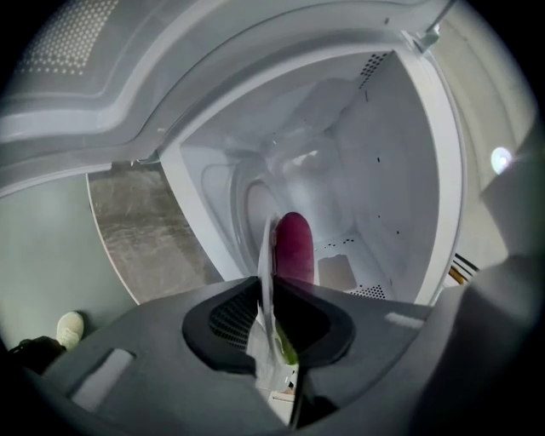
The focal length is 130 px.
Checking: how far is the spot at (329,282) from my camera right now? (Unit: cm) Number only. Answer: 22.4
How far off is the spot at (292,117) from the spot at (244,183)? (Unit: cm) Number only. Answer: 13.4
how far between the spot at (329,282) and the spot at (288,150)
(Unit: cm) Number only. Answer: 31.2
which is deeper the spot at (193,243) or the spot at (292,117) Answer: spot at (292,117)
